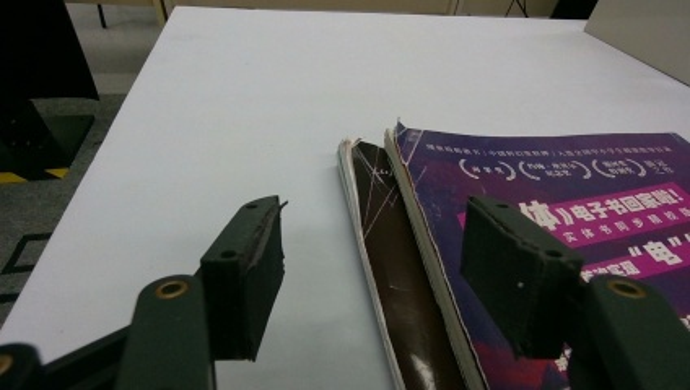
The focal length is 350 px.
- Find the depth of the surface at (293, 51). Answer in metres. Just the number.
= 0.29
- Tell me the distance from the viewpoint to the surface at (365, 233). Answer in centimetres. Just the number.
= 15
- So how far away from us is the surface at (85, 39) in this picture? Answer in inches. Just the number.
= 70
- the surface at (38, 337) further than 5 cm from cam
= Yes.
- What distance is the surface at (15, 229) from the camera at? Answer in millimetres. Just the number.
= 919
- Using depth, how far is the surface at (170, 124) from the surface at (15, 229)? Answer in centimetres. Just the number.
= 105
